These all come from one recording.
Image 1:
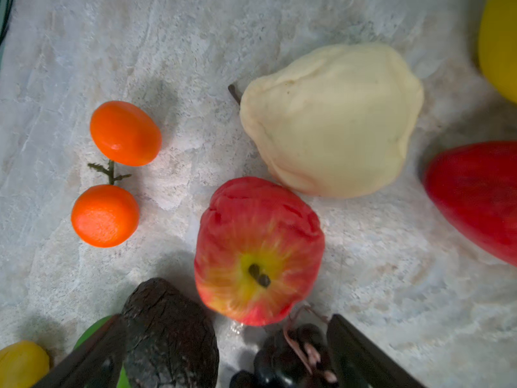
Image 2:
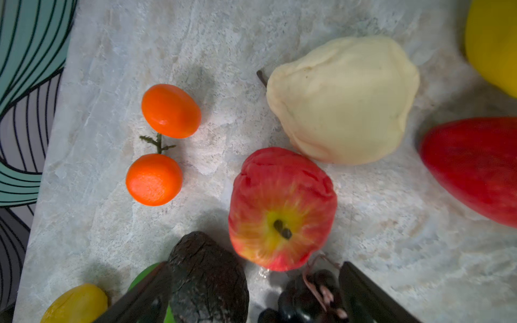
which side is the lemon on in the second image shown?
left

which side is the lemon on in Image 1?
left

